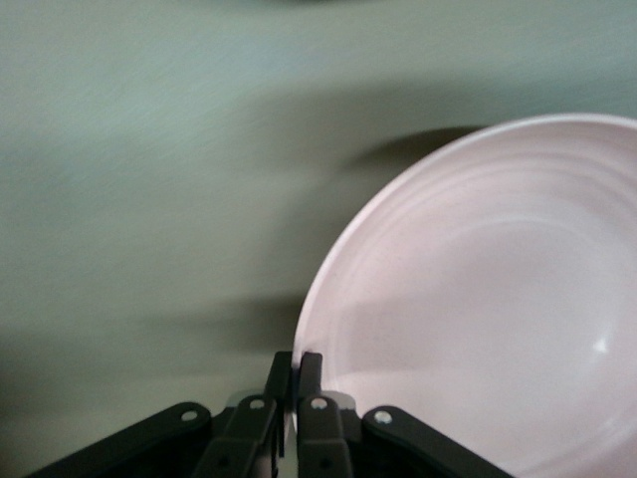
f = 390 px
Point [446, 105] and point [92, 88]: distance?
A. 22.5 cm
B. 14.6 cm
B

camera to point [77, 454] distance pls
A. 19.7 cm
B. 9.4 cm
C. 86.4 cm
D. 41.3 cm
B

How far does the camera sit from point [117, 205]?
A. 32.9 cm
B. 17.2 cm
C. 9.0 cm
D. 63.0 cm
B

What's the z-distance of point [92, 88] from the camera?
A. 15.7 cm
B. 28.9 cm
A

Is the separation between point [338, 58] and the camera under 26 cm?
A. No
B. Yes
B

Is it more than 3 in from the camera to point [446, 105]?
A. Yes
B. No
A

